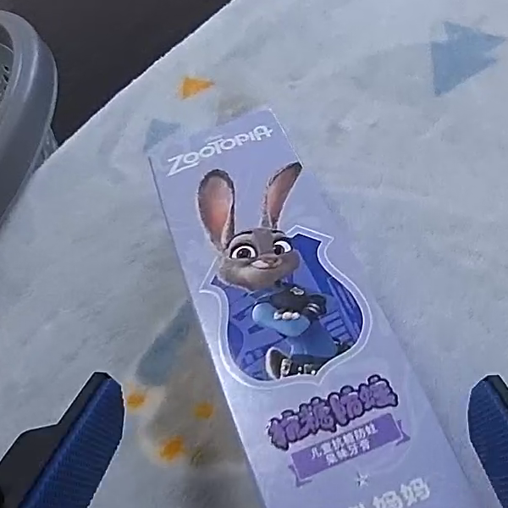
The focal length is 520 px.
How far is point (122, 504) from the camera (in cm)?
13.1
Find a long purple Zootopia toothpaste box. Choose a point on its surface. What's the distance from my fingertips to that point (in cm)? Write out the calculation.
Where the fingertips would meet: pixel (302, 386), depth ~ 12.9 cm
Long purple Zootopia toothpaste box: pixel (373, 507), depth ~ 10.1 cm
Forward = object depth - fingertip depth = 10.1 - 12.9 = -2.8 cm
Right of the fingertips ~ 1.5 cm
Down from the fingertips ~ 2.0 cm
Straight-line distance = sqrt(forward**2 + right**2 + down**2) = sqrt((-2.8)**2 + 1.5**2 + 2.0**2) = 3.8 cm
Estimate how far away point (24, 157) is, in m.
0.201
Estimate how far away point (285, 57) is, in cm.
22.6
